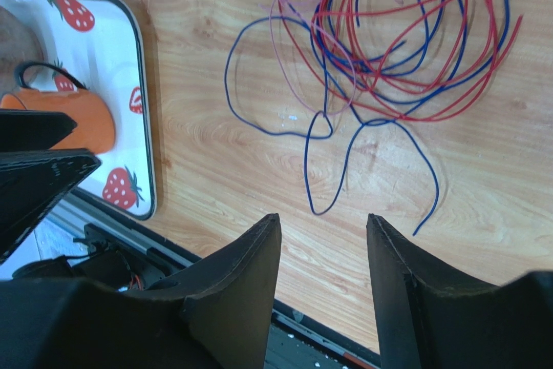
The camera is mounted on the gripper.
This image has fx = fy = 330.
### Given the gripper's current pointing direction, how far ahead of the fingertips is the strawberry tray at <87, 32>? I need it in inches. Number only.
12.3

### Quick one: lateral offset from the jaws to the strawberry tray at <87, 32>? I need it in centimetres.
28.8 to the left

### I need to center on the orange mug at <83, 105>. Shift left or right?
left

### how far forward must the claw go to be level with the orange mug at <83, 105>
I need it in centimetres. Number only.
24.2

